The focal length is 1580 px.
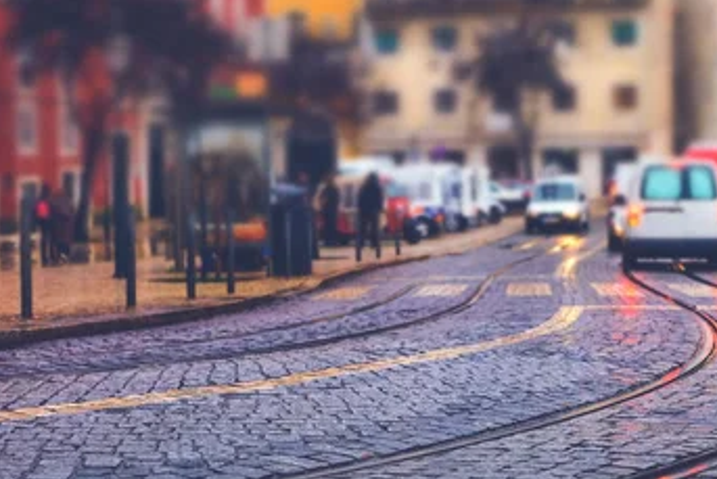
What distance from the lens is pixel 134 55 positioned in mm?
40747

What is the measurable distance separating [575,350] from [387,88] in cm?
6388

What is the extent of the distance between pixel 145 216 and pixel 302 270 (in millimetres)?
28442

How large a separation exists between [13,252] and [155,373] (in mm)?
19173

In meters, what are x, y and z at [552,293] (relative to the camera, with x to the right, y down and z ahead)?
(2.39, 0.67, 19.28)

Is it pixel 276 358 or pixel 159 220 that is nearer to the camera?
pixel 276 358

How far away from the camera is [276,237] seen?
22783mm

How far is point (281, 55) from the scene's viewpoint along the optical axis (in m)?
65.6

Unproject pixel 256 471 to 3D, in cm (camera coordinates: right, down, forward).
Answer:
(-49, 111, 753)

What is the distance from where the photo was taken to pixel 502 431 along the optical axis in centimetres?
865

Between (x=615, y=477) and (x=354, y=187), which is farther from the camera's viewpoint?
(x=354, y=187)

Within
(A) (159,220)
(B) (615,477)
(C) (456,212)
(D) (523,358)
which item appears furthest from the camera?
(A) (159,220)

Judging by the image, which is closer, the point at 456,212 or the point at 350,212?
the point at 350,212

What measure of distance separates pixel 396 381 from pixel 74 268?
1557cm

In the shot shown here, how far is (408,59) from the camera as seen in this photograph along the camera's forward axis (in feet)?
249

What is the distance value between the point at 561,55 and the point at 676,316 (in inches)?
2293

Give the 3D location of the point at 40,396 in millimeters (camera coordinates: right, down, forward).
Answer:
(-2049, 1012, 10255)

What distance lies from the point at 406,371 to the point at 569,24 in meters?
63.2

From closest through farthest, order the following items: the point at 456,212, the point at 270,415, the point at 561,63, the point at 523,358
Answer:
1. the point at 270,415
2. the point at 523,358
3. the point at 456,212
4. the point at 561,63

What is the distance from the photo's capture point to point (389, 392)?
10.3 meters

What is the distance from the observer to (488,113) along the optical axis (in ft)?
243

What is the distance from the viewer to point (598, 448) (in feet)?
26.3

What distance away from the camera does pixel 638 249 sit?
24084mm
